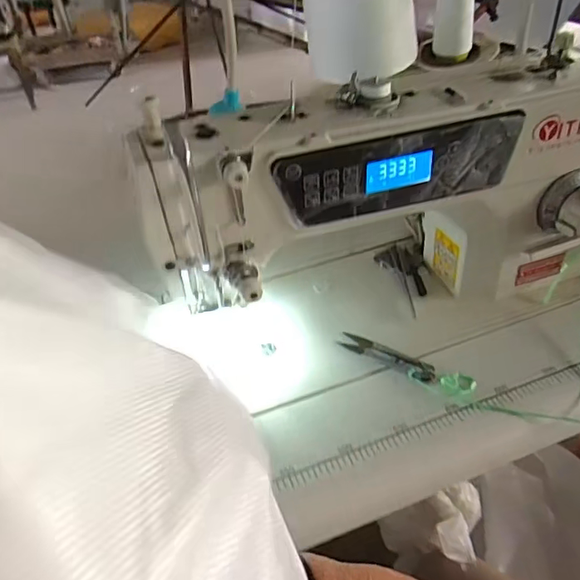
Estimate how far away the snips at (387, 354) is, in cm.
48.8
